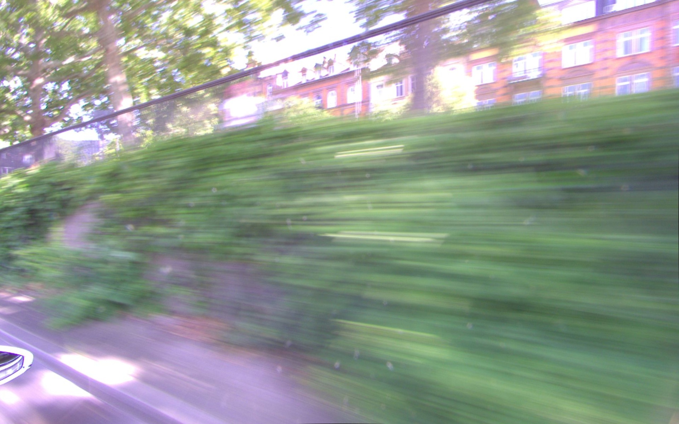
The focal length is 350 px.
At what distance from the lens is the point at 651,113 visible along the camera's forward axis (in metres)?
1.62

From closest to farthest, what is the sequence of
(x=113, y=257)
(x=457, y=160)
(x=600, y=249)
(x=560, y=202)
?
(x=600, y=249), (x=560, y=202), (x=457, y=160), (x=113, y=257)

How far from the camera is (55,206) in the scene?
583 cm

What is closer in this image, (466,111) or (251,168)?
(466,111)

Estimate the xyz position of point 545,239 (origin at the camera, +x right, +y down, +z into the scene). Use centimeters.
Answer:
(115, 11, 195)

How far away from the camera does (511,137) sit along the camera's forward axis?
1.97 meters

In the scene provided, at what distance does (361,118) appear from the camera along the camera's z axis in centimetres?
306

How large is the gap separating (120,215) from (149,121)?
1399mm

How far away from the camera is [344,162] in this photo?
8.15 feet

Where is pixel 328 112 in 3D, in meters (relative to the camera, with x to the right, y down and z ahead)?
(-0.09, -0.77, 2.63)

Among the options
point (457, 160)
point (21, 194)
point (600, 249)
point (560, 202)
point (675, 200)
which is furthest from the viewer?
point (21, 194)

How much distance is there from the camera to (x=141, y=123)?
17.4ft

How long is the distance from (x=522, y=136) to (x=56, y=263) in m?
5.37

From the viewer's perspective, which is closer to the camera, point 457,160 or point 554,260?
point 554,260

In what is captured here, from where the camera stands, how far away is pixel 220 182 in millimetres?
3228

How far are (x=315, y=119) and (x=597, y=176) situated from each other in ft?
6.97

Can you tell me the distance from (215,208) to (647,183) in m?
3.22

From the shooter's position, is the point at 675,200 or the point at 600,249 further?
the point at 675,200

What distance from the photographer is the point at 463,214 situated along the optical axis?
1.71 metres

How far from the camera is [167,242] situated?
372 centimetres

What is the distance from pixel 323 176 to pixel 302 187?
0.24 metres

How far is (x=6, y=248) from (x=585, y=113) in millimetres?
9068

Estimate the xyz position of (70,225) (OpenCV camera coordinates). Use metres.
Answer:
(-4.85, 0.13, 6.24)
